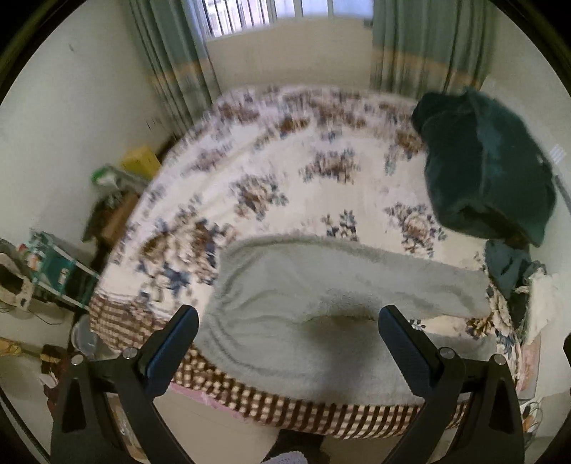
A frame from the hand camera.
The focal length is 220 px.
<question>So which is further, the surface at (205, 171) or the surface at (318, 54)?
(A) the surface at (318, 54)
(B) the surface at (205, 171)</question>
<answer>(A) the surface at (318, 54)</answer>
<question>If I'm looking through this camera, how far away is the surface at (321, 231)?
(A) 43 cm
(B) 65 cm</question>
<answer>(B) 65 cm</answer>
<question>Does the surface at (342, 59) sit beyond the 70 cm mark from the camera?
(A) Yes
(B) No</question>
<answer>(A) Yes</answer>
